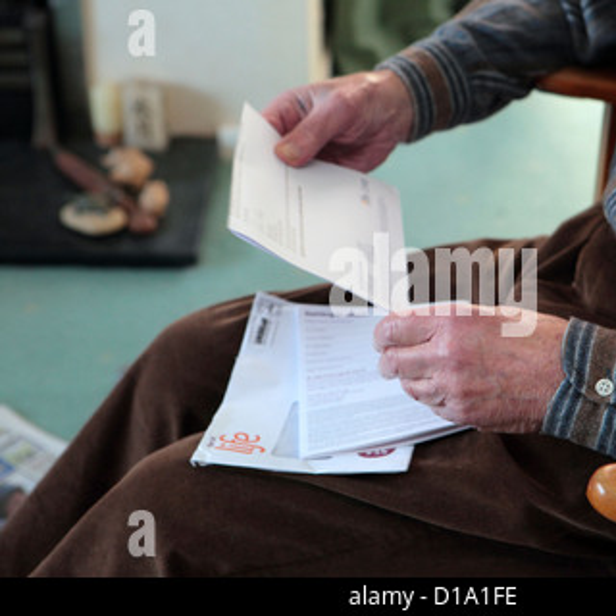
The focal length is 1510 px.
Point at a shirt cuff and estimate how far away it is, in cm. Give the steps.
Pixel: (601, 387)
Edge pixels: (590, 447), (613, 330)
Apparent size = sqrt((613 - 590)^2 + (447 - 330)^2) = 119 px
Physical size ≈ 8.5 cm
Distance from the camera = focal length * physical size / apparent size = 1510 * 8.5 / 119 = 107.9 cm
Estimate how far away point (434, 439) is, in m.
1.137
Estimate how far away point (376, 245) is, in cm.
119.7
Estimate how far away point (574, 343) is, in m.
1.085
